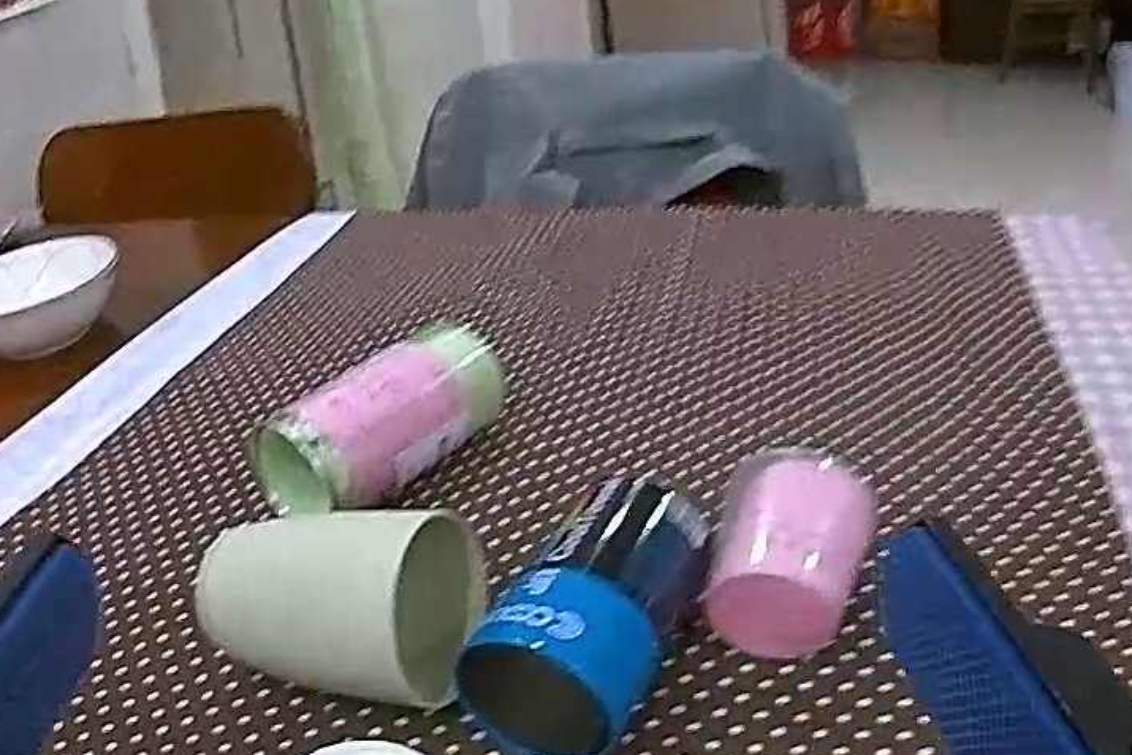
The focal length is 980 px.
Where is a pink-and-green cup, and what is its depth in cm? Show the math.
Position in the image: (382, 415)
Opposite edges: (266, 496), (497, 358)
Apparent span = sqrt((497 - 266)^2 + (496 - 358)^2) = 269 px
True span: about 14.5 cm
Depth = focal length * true span / apparent span = 980 * 14.5 / 269 = 52.8 cm
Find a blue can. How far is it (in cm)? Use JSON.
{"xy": [578, 641], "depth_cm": 31.4}
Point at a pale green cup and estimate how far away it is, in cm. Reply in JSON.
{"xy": [342, 603], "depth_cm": 33.8}
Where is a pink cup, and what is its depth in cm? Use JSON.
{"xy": [784, 573], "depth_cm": 34.2}
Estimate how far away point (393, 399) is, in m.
0.49
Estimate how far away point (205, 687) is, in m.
0.39
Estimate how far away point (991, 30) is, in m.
3.96
